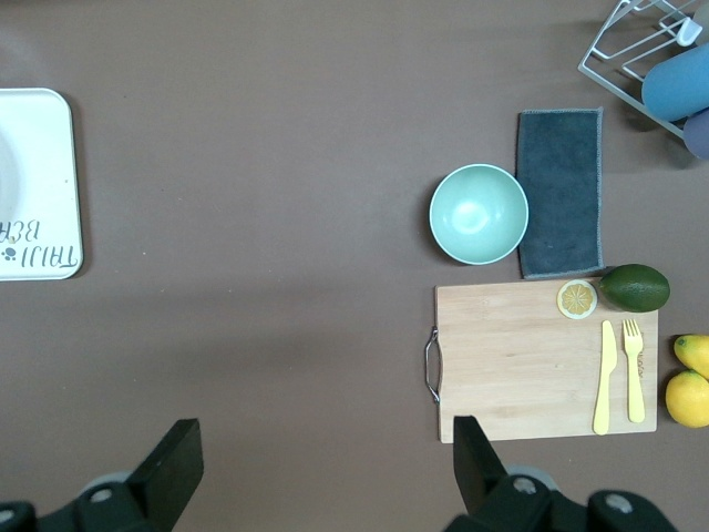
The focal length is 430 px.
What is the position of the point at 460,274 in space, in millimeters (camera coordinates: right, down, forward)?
(150, 10, 625)

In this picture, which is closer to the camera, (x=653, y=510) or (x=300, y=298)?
(x=653, y=510)

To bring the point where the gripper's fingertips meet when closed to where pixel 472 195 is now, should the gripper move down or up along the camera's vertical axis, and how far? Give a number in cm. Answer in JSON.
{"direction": "up", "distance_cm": 16.1}

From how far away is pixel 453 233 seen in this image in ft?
1.999

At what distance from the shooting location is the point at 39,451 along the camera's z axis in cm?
64.0

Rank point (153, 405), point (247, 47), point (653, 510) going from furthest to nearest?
1. point (153, 405)
2. point (247, 47)
3. point (653, 510)

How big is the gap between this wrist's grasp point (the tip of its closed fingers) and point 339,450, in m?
0.526

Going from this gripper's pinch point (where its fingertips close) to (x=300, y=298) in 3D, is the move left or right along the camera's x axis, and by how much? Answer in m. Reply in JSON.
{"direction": "left", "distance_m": 0.071}

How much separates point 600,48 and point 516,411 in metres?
0.535

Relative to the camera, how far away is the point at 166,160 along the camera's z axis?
0.606 m

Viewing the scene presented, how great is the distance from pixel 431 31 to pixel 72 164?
1.772ft

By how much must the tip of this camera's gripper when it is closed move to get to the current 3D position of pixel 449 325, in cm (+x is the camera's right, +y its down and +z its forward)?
(14.4, 2.3, 45.5)

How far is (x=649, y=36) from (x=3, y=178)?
93.6 cm

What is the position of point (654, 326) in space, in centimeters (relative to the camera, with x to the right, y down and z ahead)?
(43.6, 8.6, 62.3)

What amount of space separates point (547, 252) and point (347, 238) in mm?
292

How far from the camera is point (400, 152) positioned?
60.8cm

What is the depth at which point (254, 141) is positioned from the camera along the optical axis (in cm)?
60.5

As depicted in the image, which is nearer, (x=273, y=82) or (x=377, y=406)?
(x=273, y=82)

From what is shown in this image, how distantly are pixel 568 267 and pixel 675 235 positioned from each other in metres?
0.165

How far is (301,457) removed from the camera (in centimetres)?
64.4

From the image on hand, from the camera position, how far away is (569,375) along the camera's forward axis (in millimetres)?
629

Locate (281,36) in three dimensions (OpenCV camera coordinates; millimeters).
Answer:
(-105, -322, 592)

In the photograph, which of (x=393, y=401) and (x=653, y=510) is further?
(x=393, y=401)

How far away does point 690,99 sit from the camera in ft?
1.704

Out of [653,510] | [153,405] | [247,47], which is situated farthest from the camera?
[153,405]

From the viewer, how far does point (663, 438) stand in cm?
64.6

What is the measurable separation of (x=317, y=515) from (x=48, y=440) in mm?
422
